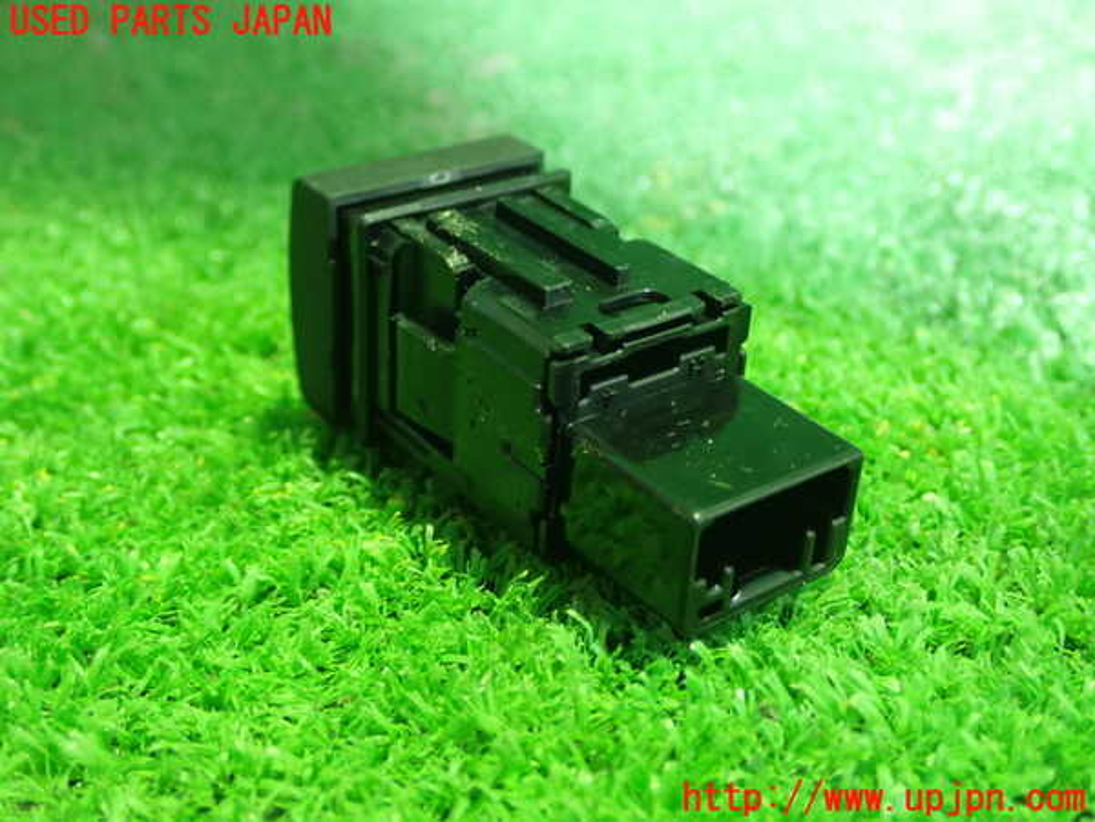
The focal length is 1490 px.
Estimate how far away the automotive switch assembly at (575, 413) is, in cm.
14.7
